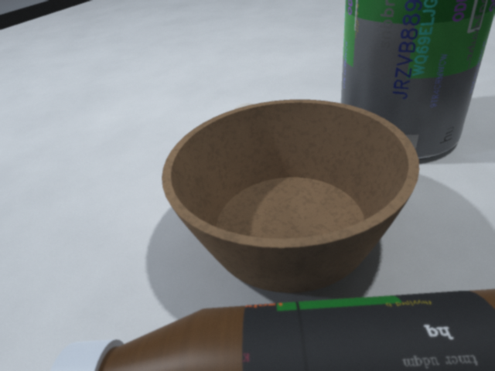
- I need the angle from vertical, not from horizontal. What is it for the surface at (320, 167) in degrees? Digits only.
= 20
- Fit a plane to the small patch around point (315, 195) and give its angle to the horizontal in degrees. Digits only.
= 0
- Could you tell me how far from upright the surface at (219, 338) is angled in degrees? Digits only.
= 86
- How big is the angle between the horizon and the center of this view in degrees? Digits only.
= 38
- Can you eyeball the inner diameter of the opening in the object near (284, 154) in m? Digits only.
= 0.10
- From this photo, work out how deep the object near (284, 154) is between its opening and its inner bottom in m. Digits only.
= 0.04
